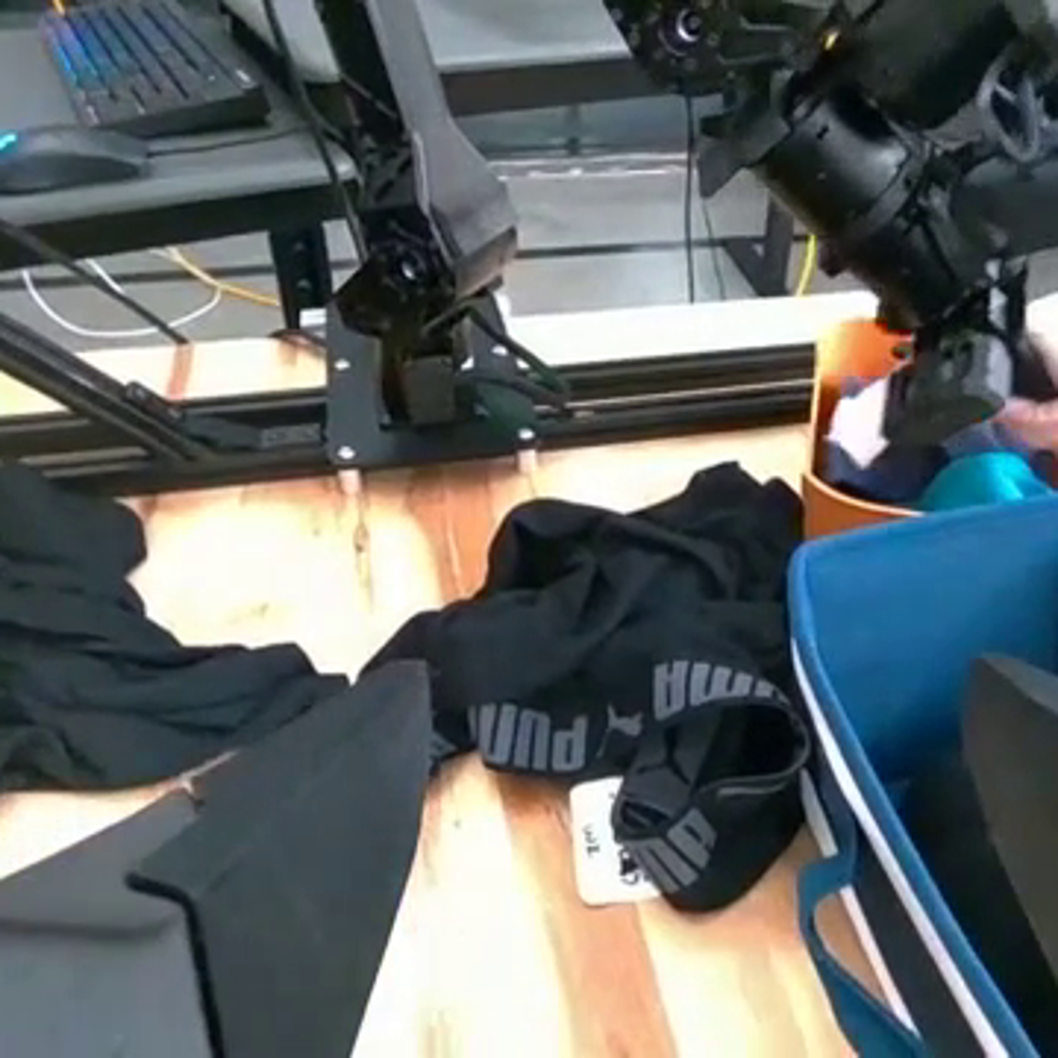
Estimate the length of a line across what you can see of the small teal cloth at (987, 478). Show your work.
Actual span ≈ 5.1 cm
Opposite edges: (927, 488), (1032, 472)
Span in pixels = √((1032 - 927)² + (488 - 472)²) = 106 px
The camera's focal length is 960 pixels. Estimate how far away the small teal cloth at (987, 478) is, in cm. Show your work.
Distance from the camera = focal length × actual span / span in pixels = 960 × 5.1 / 106 = 46.2 cm
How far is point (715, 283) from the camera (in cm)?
265.8
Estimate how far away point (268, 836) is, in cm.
6.6
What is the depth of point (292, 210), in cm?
85.0
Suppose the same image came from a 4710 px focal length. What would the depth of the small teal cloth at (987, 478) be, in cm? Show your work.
Distance from the camera = focal length × actual span / span in pixels = 4710 × 5.1 / 106 = 226.6 cm
